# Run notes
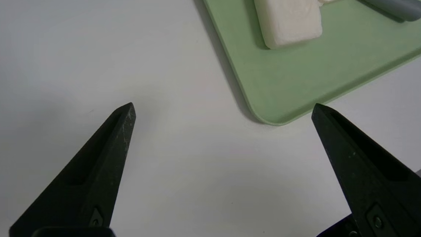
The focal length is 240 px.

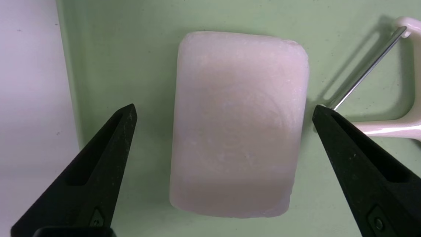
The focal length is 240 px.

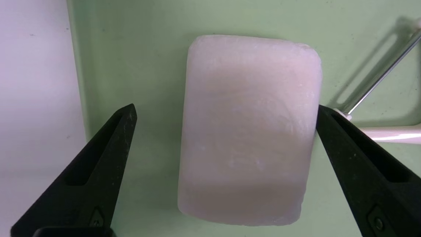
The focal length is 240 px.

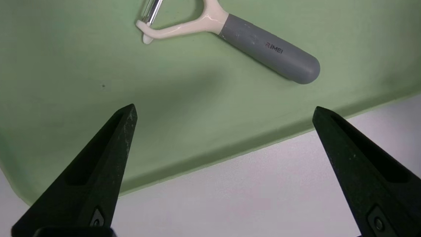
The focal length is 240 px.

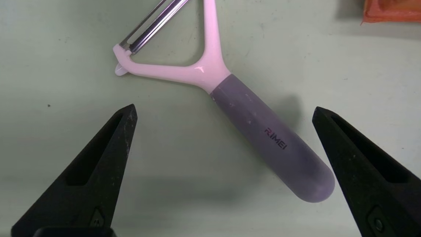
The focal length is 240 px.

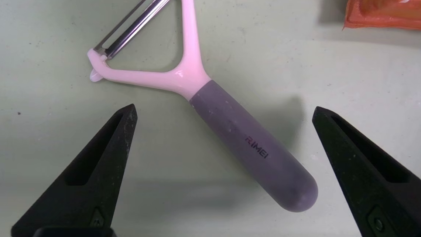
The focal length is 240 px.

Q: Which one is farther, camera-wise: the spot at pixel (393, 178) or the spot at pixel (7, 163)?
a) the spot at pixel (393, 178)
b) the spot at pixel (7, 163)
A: b
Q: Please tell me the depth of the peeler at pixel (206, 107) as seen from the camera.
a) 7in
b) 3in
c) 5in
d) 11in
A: c
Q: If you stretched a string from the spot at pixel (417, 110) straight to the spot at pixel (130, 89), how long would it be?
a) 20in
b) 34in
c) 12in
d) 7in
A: d
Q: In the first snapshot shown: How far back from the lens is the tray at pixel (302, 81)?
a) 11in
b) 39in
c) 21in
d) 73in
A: a
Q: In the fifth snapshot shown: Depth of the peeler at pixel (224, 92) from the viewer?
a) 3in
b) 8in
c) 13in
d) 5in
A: d
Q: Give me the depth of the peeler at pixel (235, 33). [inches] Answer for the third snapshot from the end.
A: 7in
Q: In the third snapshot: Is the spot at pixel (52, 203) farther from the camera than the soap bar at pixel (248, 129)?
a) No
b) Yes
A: a
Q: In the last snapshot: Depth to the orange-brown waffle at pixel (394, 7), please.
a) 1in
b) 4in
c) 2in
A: b
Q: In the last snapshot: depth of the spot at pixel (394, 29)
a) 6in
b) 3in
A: a
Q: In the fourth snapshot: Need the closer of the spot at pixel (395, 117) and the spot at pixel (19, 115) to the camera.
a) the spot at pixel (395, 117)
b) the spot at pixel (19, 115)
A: b
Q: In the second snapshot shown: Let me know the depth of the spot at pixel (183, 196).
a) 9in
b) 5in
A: b
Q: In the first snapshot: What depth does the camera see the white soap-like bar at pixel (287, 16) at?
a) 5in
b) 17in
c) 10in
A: c
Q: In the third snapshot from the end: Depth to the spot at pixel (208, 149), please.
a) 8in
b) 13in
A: a
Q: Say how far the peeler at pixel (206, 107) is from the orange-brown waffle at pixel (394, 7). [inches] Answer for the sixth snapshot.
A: 4in
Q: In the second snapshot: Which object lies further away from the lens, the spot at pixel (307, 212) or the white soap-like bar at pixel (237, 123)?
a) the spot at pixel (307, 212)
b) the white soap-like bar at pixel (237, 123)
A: a
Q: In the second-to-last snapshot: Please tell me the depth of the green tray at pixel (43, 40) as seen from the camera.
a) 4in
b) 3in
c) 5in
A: c
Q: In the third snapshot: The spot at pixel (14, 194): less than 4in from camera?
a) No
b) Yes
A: a
